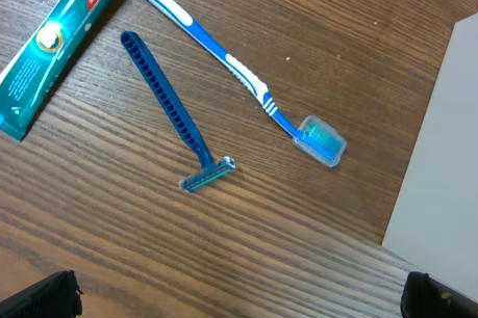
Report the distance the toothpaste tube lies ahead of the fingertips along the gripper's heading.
approx. 14.0 centimetres

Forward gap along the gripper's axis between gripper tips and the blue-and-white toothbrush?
approx. 15.1 centimetres

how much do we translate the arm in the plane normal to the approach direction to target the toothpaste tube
14.9 centimetres left, 1.6 centimetres up

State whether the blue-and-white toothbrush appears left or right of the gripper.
right

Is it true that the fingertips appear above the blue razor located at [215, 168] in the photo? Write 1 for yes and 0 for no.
0

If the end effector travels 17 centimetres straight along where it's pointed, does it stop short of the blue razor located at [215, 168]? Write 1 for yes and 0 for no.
0

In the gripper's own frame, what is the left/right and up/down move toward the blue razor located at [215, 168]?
1.8 centimetres left, 2.6 centimetres down

